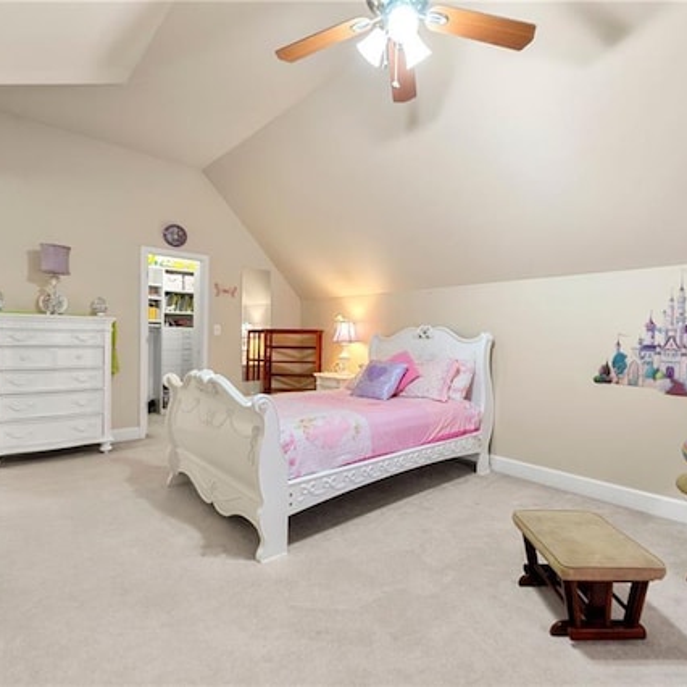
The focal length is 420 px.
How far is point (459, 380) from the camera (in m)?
3.572
